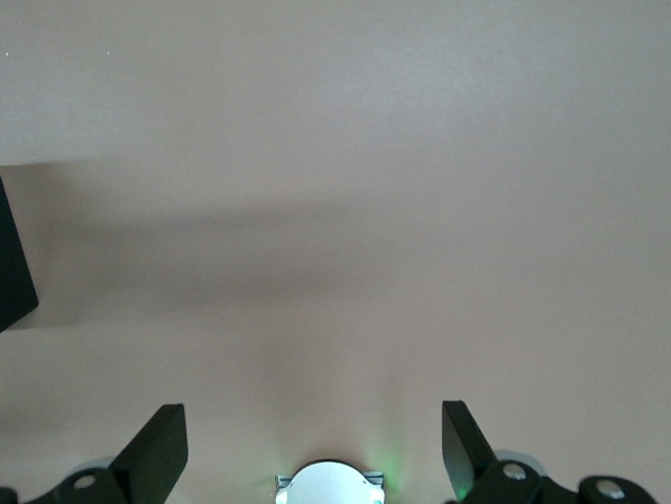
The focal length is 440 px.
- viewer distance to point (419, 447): 73 cm
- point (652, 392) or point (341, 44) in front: point (341, 44)
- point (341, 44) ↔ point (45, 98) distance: 42 cm
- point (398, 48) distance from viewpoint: 57 cm
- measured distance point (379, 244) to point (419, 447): 36 cm
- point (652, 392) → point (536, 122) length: 47 cm
